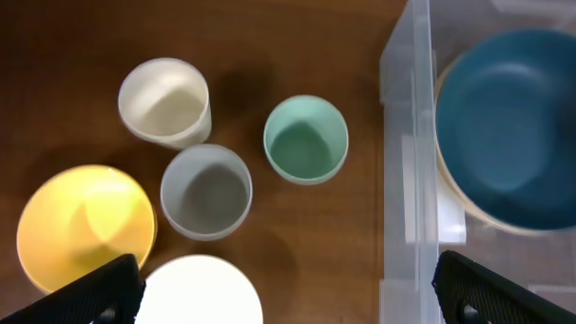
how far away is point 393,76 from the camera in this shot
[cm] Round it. approximately 37 cm
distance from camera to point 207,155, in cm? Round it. approximately 29 cm
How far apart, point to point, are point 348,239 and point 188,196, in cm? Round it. approximately 18 cm
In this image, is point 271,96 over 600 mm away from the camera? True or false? false
